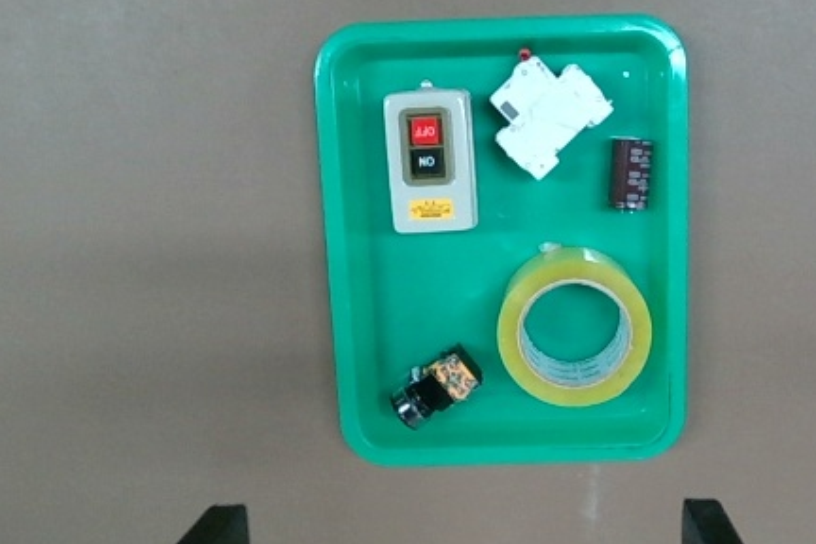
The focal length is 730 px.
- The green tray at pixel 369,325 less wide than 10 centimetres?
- no
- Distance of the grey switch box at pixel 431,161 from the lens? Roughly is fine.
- 50 centimetres
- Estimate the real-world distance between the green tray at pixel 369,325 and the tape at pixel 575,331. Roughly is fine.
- 16 centimetres
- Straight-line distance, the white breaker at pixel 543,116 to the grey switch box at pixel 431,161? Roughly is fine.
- 8 centimetres
